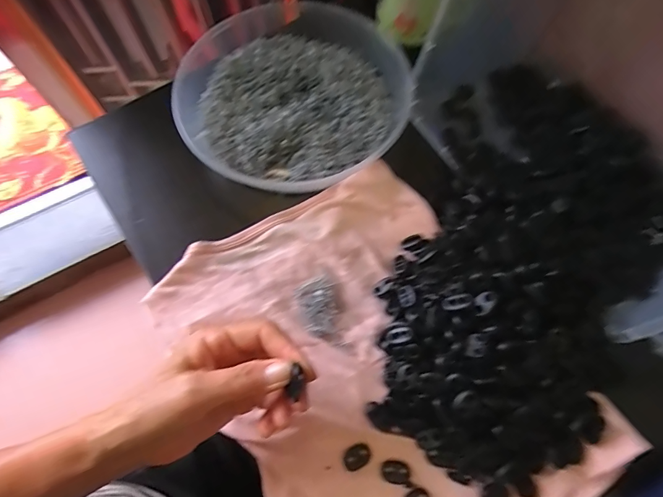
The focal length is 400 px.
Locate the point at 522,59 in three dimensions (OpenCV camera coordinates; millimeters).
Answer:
(198, -195, 409)

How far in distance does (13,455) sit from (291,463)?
196mm

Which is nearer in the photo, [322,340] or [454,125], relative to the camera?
[322,340]

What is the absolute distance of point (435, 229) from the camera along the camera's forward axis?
0.359 meters

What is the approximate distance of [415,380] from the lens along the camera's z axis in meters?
0.298

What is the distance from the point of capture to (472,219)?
0.347m

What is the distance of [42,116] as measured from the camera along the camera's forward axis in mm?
1407

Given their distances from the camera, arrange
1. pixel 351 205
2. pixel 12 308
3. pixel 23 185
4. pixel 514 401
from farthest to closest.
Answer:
1. pixel 23 185
2. pixel 12 308
3. pixel 351 205
4. pixel 514 401

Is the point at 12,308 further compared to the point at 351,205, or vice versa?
the point at 12,308

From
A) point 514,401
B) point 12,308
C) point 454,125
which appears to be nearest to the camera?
point 514,401

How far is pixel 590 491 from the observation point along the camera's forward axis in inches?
11.18

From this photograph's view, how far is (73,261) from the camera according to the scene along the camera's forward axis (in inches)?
42.64

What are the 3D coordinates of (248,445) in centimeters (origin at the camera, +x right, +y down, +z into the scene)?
(-6.2, 14.7, 29.4)

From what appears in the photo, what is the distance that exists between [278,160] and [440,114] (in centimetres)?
17.8

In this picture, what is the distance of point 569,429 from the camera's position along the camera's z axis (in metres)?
0.282

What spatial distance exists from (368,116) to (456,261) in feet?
0.624

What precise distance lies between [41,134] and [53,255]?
1.917 feet

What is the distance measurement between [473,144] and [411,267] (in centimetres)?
15.6

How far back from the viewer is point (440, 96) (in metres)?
0.426

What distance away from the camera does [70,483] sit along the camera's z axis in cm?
26.0

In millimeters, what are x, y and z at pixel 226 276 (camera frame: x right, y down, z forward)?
(-92, 24, 345)

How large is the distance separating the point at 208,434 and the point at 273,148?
26.1cm

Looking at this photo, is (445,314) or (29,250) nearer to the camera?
(445,314)
